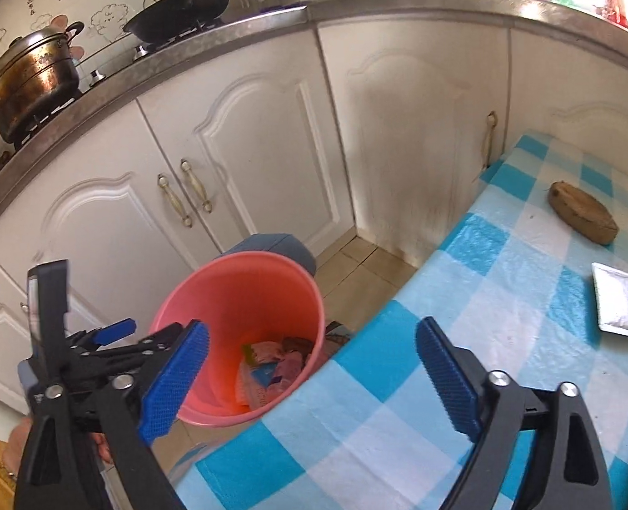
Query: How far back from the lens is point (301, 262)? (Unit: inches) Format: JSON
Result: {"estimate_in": 17.7}
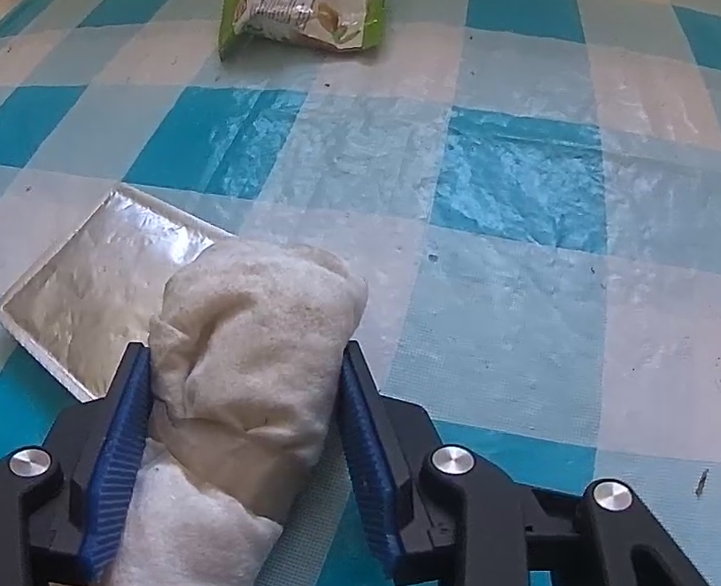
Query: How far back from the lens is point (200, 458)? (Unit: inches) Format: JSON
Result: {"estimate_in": 3.8}
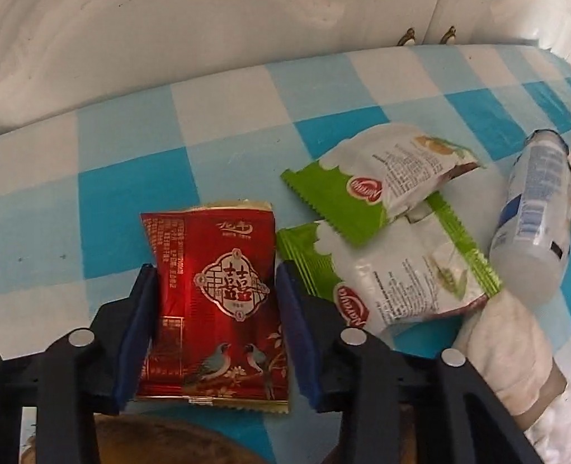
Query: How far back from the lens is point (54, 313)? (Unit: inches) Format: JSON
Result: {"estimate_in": 4.5}
